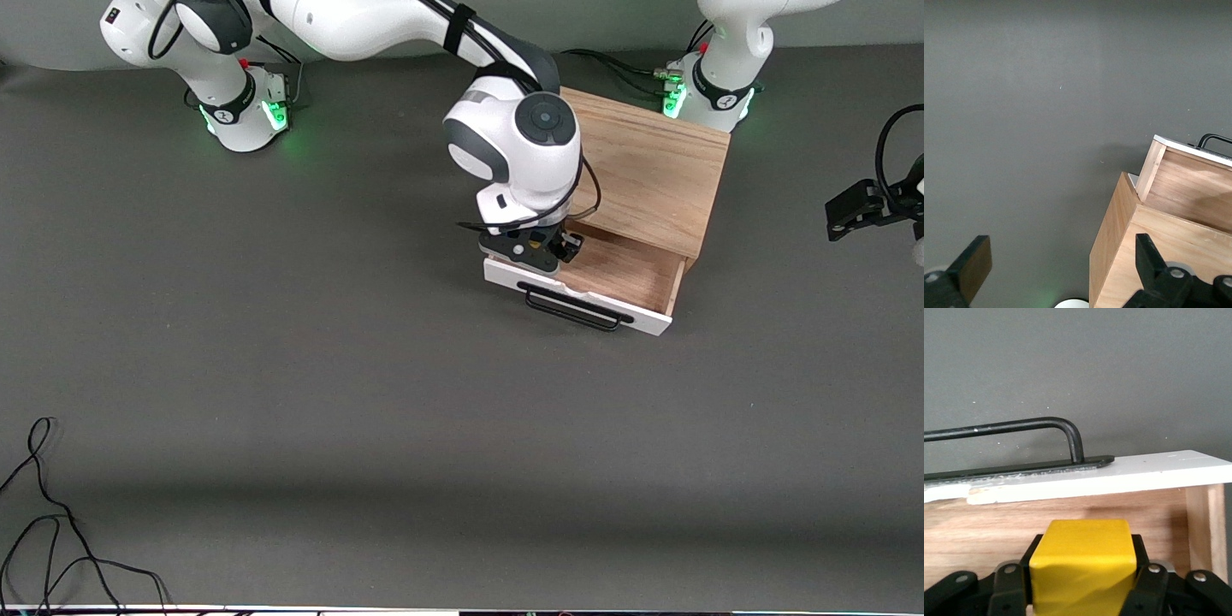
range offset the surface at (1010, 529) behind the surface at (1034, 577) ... 8.6 centimetres
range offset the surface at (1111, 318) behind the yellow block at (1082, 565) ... 16.7 centimetres
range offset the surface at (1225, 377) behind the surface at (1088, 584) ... 16.1 centimetres
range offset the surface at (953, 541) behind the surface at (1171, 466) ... 7.8 centimetres
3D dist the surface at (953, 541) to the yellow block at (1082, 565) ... 14.1 centimetres
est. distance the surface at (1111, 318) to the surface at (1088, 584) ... 27.7 centimetres
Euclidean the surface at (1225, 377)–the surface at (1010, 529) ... 28.1 centimetres
